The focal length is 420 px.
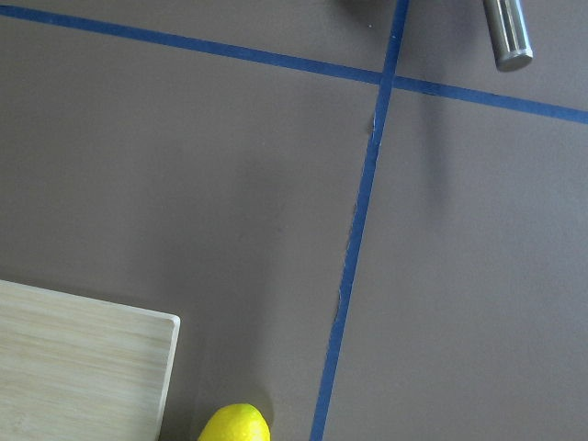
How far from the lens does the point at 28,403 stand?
1.129ft

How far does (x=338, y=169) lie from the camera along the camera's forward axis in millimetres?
352

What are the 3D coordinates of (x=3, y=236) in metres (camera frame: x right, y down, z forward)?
(-0.246, 0.015, 0.357)

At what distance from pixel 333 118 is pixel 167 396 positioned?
10.51 inches

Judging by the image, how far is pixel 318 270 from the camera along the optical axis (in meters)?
0.350

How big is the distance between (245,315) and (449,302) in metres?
0.168

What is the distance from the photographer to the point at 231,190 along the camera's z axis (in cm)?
35.4

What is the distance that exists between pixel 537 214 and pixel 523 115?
0.270 feet

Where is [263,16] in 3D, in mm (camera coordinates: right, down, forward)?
(-27, -171, 357)

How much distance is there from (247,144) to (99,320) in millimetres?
188

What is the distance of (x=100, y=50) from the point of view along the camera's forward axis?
0.359 meters

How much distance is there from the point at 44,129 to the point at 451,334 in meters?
0.380

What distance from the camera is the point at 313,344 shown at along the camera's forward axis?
349 mm

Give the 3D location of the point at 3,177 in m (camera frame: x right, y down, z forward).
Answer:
(-0.248, -0.035, 0.359)

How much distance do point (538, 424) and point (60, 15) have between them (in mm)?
525

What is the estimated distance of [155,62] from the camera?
1.174 ft

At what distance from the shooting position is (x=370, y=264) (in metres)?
0.349

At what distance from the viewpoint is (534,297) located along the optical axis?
34.6 cm
